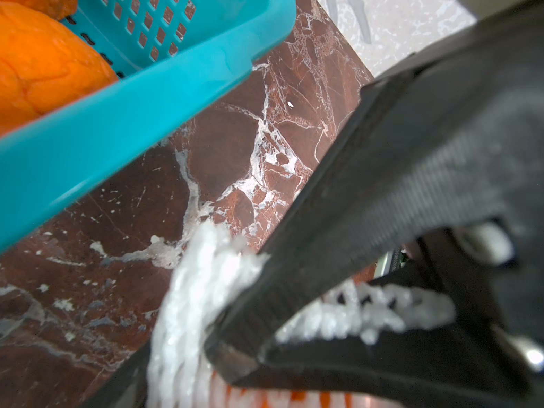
Direction to move the gripper sideways, away from the blue basket at (140, 28): right.
the depth move for the blue basket at (140, 28) to reach the orange at (15, 64), relative to the camera, is closer
Horizontal direction the orange at (15, 64) must be moved in the image to align with the gripper: right.
best vertical move in the frame to get away from the orange at (15, 64): down
